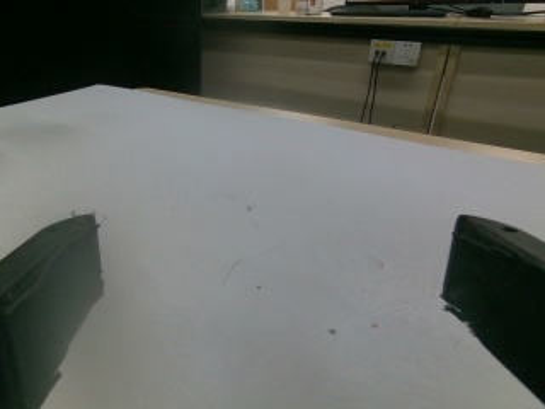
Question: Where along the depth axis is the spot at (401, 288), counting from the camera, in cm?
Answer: 21 centimeters

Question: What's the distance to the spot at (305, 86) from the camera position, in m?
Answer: 1.58 meters

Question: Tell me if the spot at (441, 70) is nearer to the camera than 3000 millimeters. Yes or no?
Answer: yes

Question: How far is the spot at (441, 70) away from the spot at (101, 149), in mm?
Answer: 1304 millimeters

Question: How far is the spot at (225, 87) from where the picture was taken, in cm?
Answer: 172 centimeters

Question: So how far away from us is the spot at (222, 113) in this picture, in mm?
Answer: 501 millimeters

